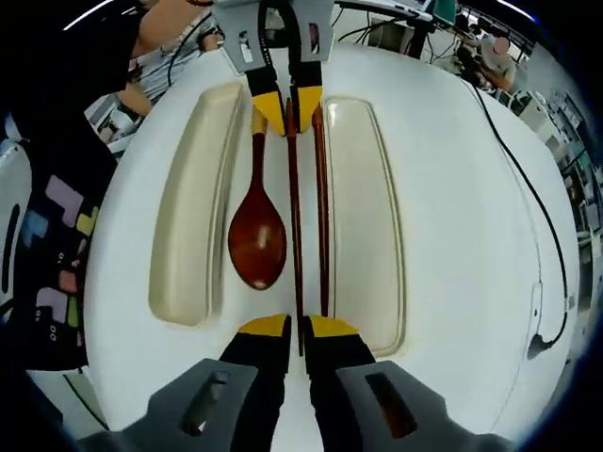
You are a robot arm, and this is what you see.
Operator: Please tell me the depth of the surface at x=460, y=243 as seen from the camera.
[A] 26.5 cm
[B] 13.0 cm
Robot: B
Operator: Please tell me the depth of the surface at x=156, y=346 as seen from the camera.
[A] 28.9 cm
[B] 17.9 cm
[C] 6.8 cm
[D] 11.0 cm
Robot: D
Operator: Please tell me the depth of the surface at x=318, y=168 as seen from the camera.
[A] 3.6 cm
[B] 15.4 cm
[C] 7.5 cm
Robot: B
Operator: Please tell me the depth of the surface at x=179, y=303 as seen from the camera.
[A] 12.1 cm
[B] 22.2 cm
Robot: A
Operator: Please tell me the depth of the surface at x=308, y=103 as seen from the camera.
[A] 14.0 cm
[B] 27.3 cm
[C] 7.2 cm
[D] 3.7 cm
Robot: A
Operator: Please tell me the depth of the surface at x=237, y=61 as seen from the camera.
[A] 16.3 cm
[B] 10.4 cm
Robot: B
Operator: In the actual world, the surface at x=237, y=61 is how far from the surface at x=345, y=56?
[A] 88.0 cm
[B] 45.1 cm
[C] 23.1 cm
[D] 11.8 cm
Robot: C
